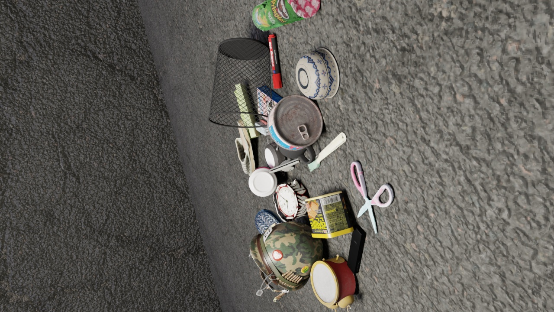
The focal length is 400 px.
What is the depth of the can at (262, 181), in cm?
128.9
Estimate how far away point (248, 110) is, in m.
1.352
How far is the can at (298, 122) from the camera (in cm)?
96.7
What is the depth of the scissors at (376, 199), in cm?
86.9
